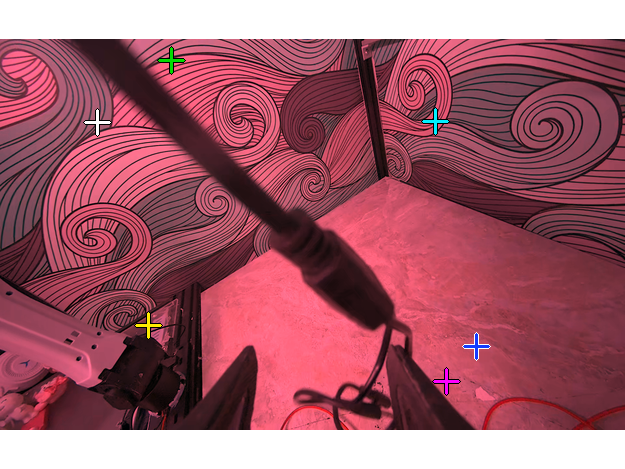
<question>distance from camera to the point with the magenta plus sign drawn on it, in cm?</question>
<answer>31.9cm</answer>
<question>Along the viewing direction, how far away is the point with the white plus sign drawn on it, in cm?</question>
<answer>46.5cm</answer>
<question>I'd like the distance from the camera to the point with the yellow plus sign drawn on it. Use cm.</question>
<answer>62.2cm</answer>
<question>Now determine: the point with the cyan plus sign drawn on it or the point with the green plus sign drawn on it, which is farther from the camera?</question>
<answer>the point with the cyan plus sign drawn on it</answer>
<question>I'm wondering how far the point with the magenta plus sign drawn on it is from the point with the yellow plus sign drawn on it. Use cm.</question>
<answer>73.8cm</answer>
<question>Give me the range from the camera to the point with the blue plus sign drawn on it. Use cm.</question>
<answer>33.9cm</answer>
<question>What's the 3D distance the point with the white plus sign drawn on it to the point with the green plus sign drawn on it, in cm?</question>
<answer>19.7cm</answer>
